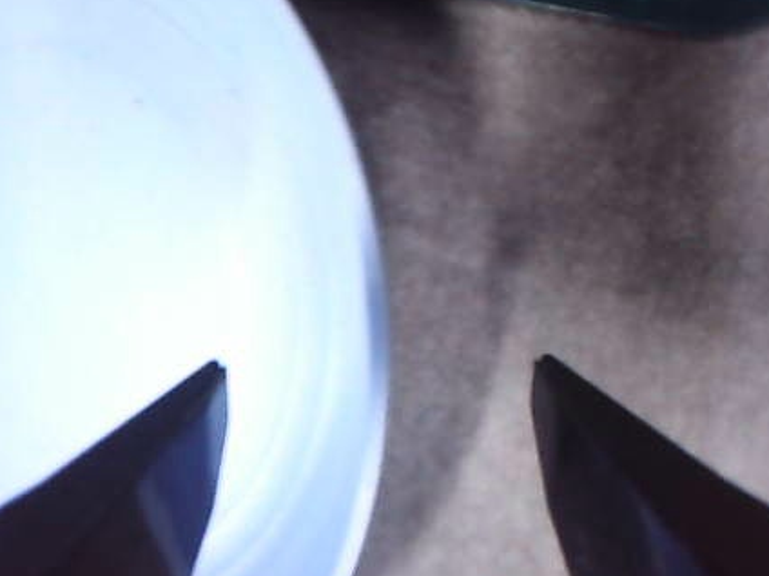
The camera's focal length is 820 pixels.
1. where's the plate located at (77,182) from the tool tip, lateral vertical and depth
Give it in millimetres. A rough figure will do. Spell it out.
Left: sixty-nine millimetres, up: six millimetres, forward: seventy millimetres.
